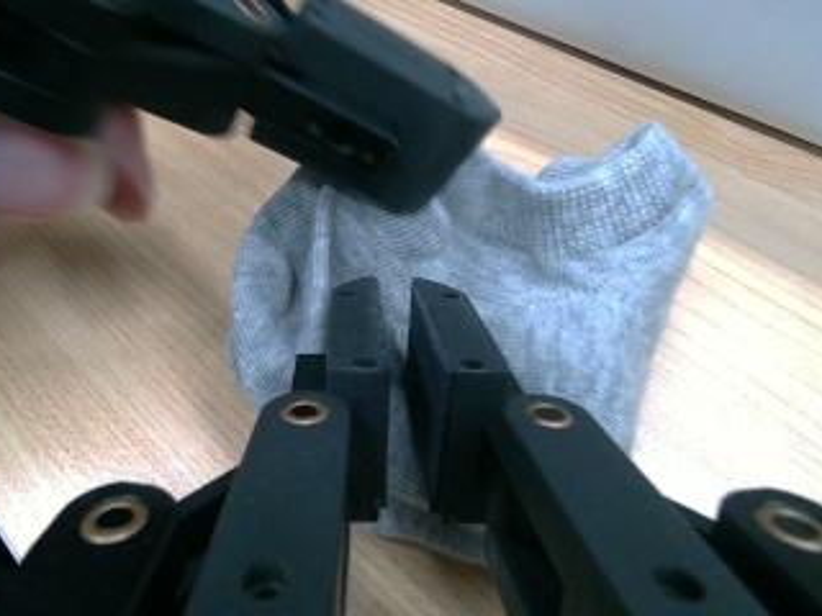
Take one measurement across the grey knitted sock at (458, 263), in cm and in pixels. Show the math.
Physical size ≈ 7.8 cm
Endpoints: (247, 240), (673, 288)
Size in the image = √((673 − 247)² + (288 − 240)²) = 429 px
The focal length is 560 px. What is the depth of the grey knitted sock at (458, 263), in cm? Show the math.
Depth = focal length × physical size / size in the image = 560 × 7.8 / 429 = 10.2 cm
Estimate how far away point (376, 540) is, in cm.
9.1
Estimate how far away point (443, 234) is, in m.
0.099
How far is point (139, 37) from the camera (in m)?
0.071
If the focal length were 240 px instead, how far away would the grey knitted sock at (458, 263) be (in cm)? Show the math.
Depth = focal length × physical size / size in the image = 240 × 7.8 / 429 = 4.4 cm
